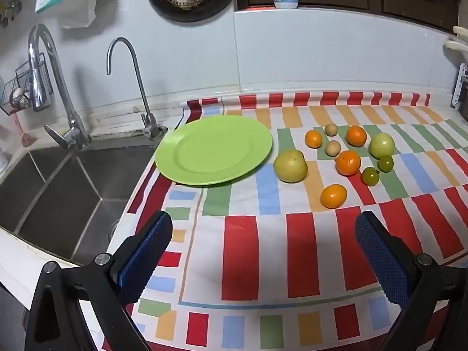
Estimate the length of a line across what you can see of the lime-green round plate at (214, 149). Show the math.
Physical size: about 21.7 cm
Edges: (157, 166), (270, 133)
Size in pixels = sqrt((270 - 157)^2 + (166 - 133)^2) = 118 px
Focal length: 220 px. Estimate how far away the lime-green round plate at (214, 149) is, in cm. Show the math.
Depth = focal length * physical size / size in pixels = 220 * 21.7 / 118 = 40.5 cm
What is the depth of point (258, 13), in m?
0.446
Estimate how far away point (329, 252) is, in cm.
23.4
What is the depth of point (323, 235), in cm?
25.5
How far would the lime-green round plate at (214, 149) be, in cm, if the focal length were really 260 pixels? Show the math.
Depth = focal length * physical size / size in pixels = 260 * 21.7 / 118 = 47.8 cm
